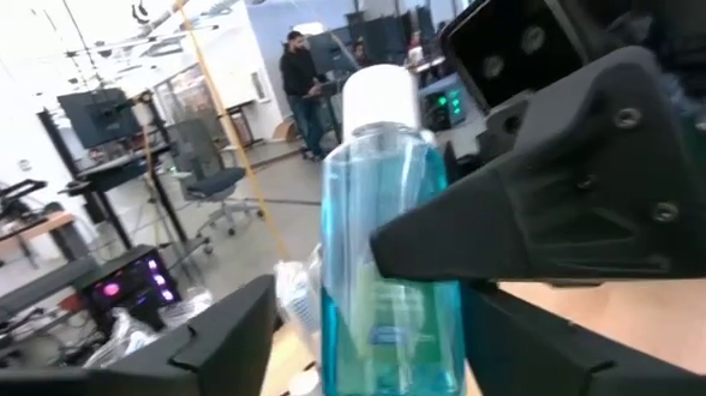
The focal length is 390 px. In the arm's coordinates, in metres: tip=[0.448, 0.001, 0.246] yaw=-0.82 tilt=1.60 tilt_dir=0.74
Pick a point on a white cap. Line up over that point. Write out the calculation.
White cap: at (382, 88)
Spot straight below the gripper: (360, 287)
Offset right in the image ≈ 0.018 m
Offset up in the image ≈ 0.018 m
Image right, in the arm's axes = (cos(yaw), sin(yaw)) = (cos(-0.82), sin(-0.82)) = (0.682, -0.731)
Image up, in the arm's axes = (-sin(yaw), cos(yaw)) = (0.731, 0.682)
Move = offset right · image right + offset up · image up = 0.018 · (0.682, -0.731) + 0.018 · (0.731, 0.682) = (0.025, -0.001) m
Goal = tip + move = (0.448, 0.001) + (0.025, -0.001) = (0.473, 0.000) m
Distance to move = √(0.025² + (-0.001)²) = 0.025 m
Lined up to begin with (within 0.02 m)? 0.025 ≥ 0.02, so no
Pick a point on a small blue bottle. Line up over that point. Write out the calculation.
Small blue bottle: at (392, 330)
Spot straight below the gripper: (360, 287)
Offset right in the image ≈ 0.005 m
Offset up in the image ≈ -0.024 m
Image right, in the arm's axes = (cos(yaw), sin(yaw)) = (cos(-0.82), sin(-0.82)) = (0.682, -0.731)
Image up, in the arm's axes = (-sin(yaw), cos(yaw)) = (0.731, 0.682)
Move = offset right · image right + offset up · image up = 0.005 · (0.682, -0.731) + (-0.024) · (0.731, 0.682) = (-0.014, -0.020) m
Goal = tip + move = (0.448, 0.001) + (-0.014, -0.020) = (0.434, -0.019) m
Distance to move = √((-0.014)² + (-0.020)²) = 0.024 m
Lined up to begin with (within 0.02 m)? 0.024 ≥ 0.02, so no
